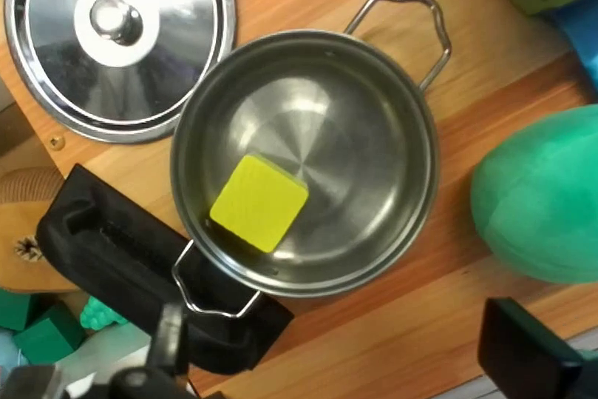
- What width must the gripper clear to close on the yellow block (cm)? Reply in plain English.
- The estimated width of the yellow block is 3.2 centimeters.
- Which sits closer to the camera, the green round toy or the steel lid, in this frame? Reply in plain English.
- Looking at the green round toy and the steel lid, the camera sits closer to the green round toy.
